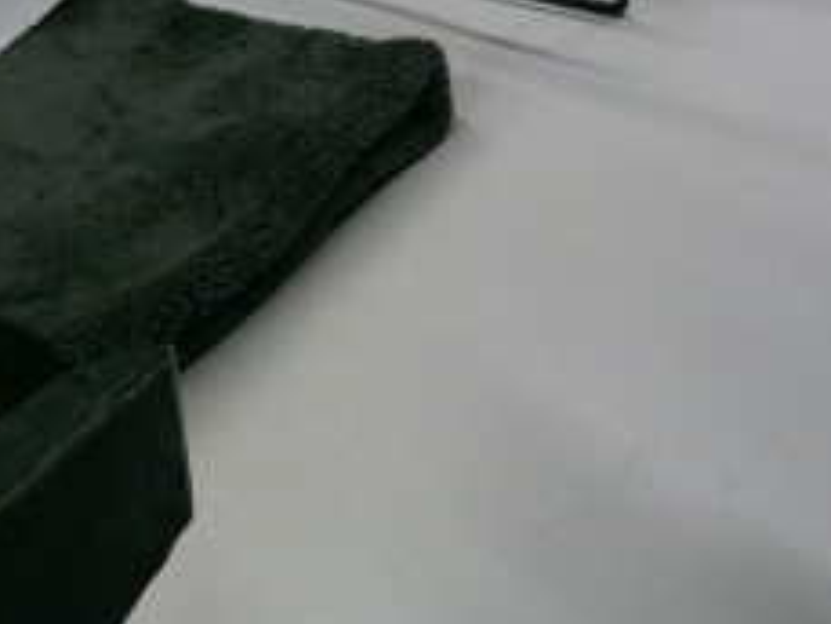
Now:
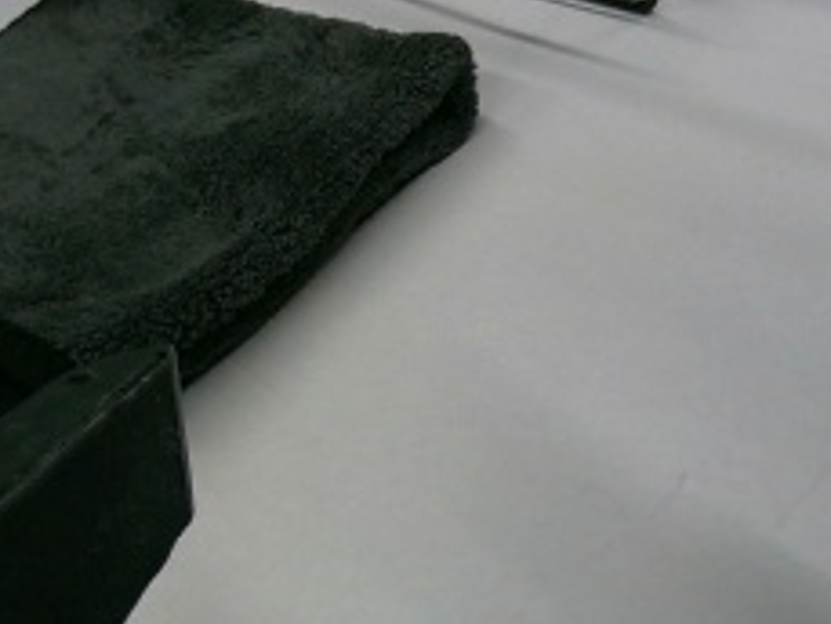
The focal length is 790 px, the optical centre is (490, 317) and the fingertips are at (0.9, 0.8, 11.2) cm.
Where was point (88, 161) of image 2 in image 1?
[81, 168]
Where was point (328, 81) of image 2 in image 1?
[309, 87]
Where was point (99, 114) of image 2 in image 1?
[93, 124]
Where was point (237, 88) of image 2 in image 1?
[223, 96]
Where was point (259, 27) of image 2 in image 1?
[245, 38]
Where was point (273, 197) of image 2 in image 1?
[253, 197]
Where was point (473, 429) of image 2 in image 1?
[441, 413]
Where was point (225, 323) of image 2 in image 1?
[205, 315]
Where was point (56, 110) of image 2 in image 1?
[52, 122]
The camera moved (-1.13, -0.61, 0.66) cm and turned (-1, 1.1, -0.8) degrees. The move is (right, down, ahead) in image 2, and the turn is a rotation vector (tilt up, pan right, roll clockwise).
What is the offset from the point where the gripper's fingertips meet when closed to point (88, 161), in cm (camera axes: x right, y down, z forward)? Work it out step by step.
In image 1: (81, 168)
Lens distortion: small
Without the rotation = (81, 168) rotated by (1, -1.1, 0.8) degrees = (62, 146)
Parallax in x = 62 - 88 = -26 px
Pixels from centre = 62 - 490 = -428 px
Depth = (focal length * move right - pixels from centre * move ahead) / parallax = (790 * (-1.13) - (-428) * 0.66) / (-26) = (-892.7 - (-282.48)) / (-26) = -610.22 / (-26) = 23.5 cm
Right of the camera = (x - centre x) * depth / focal length = (88 - 490) * 23.5 / 790 = -12.0 cm
Down from the camera = (y - centre y) * depth / focal length = (161 - 317) * 23.5 / 790 = -4.6 cm
From the fingertips = (right, down, depth) - fingertips = (-12.0, -4.6, 23.5) - (0.9, 0.8, 11.2) = (-12.9, -5.4, 12.3) cm
Between the fingers? no
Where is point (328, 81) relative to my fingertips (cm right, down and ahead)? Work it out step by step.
In image 1: (309, 87)
Lens distortion: small
Without the rotation = (309, 87) rotated by (1, -1.1, 0.8) degrees = (295, 68)
Parallax in x = 295 - 328 = -33 px
Pixels from centre = 295 - 490 = -195 px
Depth = (focal length * move right - pixels from centre * move ahead) / parallax = (790 * (-1.13) - (-195) * 0.66) / (-33) = (-892.7 - (-128.7)) / (-33) = -764 / (-33) = 23.2 cm
Right of the camera = (x - centre x) * depth / focal length = (328 - 490) * 23.2 / 790 = -4.8 cm
Down from the camera = (y - centre y) * depth / focal length = (81 - 317) * 23.2 / 790 = -6.9 cm
From the fingertips = (right, down, depth) - fingertips = (-4.8, -6.9, 23.2) - (0.9, 0.8, 11.2) = (-5.7, -7.7, 12.0) cm
Between the fingers? no
